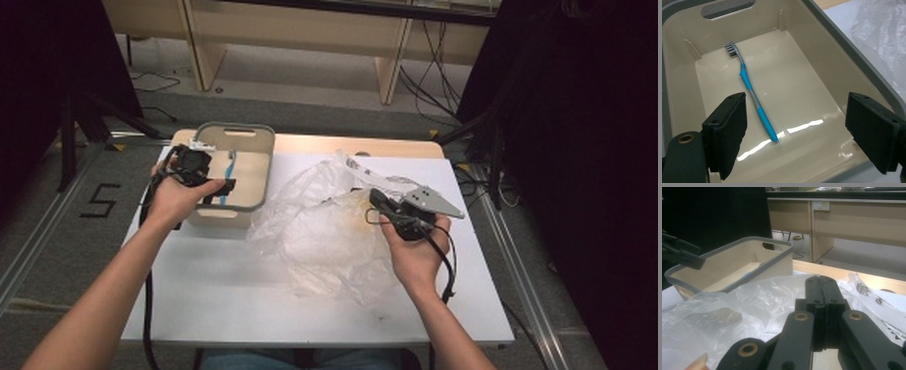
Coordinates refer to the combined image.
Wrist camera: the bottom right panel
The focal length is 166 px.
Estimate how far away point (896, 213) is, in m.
1.333
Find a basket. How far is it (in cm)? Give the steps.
Location: (772, 267)
Endpoints: (671, 283), (792, 249)
Apparent size = √((792 - 671)² + (283 - 249)²) = 126 px
Physical size ≈ 27.4 cm
Depth = focal length · physical size / apparent size = 166 · 27.4 / 126 = 36.1 cm
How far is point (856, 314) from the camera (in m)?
0.072
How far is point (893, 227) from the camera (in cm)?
140.3
